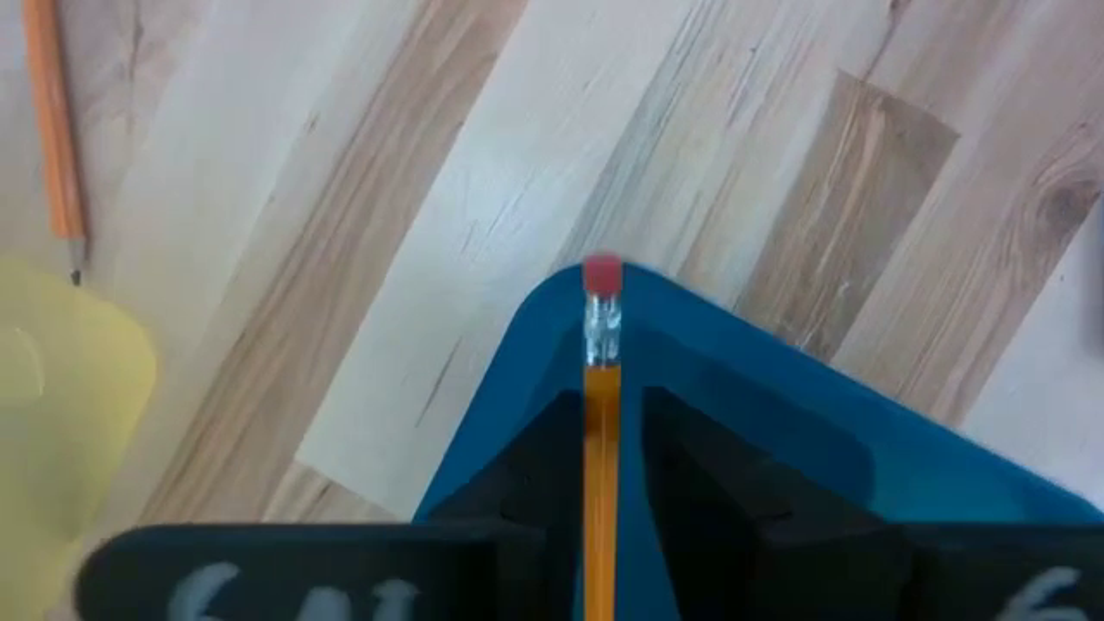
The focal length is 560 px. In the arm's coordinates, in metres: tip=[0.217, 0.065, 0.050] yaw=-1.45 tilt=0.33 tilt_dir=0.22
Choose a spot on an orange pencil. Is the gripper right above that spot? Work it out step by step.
Orange pencil: pixel (52, 97)
Spot straight below the gripper: (598, 375)
Error right in the picture ≈ -0.165 m
Error up in the picture ≈ 0.085 m
Picture right, in the arm's axes = (cos(yaw), sin(yaw)) = (cos(-1.45), sin(-1.45)) = (0.121, -0.993)
Picture up, in the arm's axes = (-sin(yaw), cos(yaw)) = (0.993, 0.121)
Move = error right * picture right + error up * picture up = -0.165 * (0.121, -0.993) + 0.085 * (0.993, 0.121) = (0.064, 0.174) m
New position = tip + move = (0.217, 0.065) + (0.064, 0.174) = (0.281, 0.239) m
Length of the move = sqrt(0.064^2 + 0.174^2) = 0.185 m
Lined up (within 0.02 m)? 0.185 >= 0.02, so no
